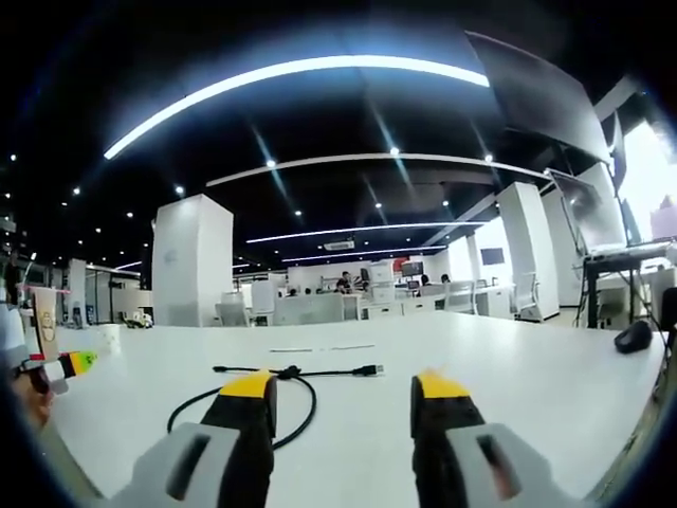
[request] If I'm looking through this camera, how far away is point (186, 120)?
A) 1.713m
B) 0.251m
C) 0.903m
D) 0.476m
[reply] A
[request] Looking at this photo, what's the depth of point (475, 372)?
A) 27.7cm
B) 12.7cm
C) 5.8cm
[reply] A
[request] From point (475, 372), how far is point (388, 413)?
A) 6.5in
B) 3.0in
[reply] A
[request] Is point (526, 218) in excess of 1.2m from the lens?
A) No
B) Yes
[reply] B
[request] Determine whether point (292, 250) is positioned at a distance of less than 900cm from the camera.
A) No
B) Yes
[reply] B
